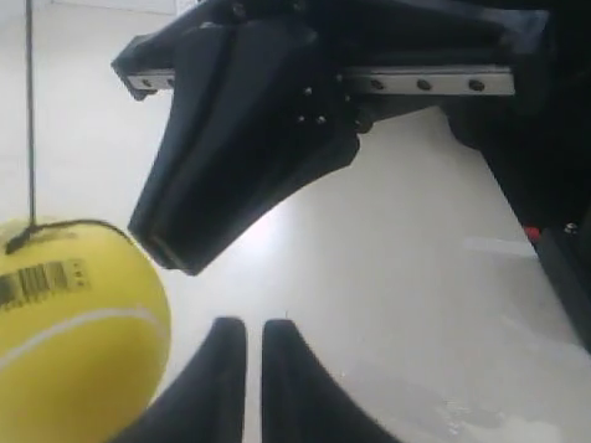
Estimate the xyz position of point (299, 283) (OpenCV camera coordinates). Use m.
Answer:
(0.003, 0.044, 0.433)

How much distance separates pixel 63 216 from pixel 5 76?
0.36m

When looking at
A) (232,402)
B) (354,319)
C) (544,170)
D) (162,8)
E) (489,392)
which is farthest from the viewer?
(162,8)

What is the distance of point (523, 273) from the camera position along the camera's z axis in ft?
1.56

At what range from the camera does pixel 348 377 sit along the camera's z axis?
0.36 metres

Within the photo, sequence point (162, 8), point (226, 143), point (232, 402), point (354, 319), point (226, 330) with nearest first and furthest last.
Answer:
point (232, 402) → point (226, 330) → point (226, 143) → point (354, 319) → point (162, 8)

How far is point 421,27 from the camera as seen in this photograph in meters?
0.18

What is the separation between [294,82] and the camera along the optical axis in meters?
0.19

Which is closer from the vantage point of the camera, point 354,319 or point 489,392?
point 489,392

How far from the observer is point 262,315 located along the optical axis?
399 millimetres

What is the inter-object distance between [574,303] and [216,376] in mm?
390

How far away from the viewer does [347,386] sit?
0.35 meters

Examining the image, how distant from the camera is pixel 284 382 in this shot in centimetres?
9.0

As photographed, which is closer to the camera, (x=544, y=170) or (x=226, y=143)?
(x=226, y=143)

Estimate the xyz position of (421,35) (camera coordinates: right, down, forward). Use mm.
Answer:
(37, -55, 182)

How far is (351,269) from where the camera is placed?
0.46 meters

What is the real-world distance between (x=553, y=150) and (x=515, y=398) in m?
0.31

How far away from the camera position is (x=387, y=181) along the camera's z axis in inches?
23.23

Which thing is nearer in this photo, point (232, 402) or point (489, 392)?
point (232, 402)

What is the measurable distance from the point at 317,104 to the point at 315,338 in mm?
215

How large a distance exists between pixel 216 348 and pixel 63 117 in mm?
609

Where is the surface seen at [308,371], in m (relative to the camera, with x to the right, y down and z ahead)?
(0.002, 0.023, 0.094)

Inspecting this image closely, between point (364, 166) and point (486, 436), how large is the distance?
1.072 ft
